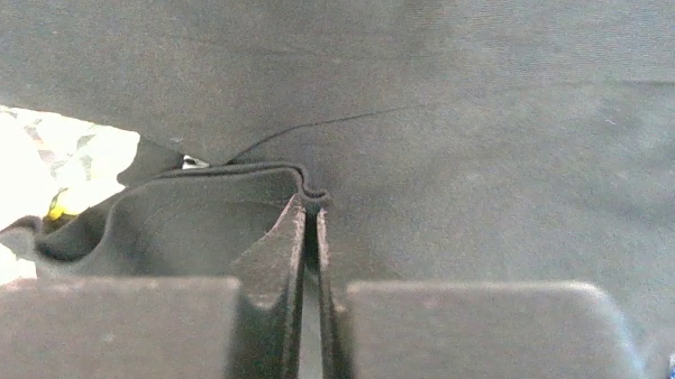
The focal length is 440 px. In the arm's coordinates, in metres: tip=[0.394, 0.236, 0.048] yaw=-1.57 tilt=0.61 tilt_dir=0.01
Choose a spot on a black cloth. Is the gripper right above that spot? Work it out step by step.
Black cloth: pixel (313, 201)
Spot straight below the gripper: (313, 178)
Error right in the picture ~ 0.001 m
Error up in the picture ~ 0.005 m (measured parallel to the ground, though from here the point appears below the landing spot)
Picture right, in the arm's axes = (cos(yaw), sin(yaw)) = (cos(-1.57), sin(-1.57)) = (0.001, -1.000)
Picture up, in the arm's axes = (-sin(yaw), cos(yaw)) = (1.000, 0.001)
Move = error right * picture right + error up * picture up = 0.001 * (0.001, -1.000) + 0.005 * (1.000, 0.001) = (0.005, -0.001) m
New position = tip + move = (0.394, 0.236) + (0.005, -0.001) = (0.399, 0.235) m
Length of the move = sqrt(0.005**2 + (-0.001)**2) = 0.005 m
Lined up (within 0.02 m)? 0.005 < 0.02, so yes
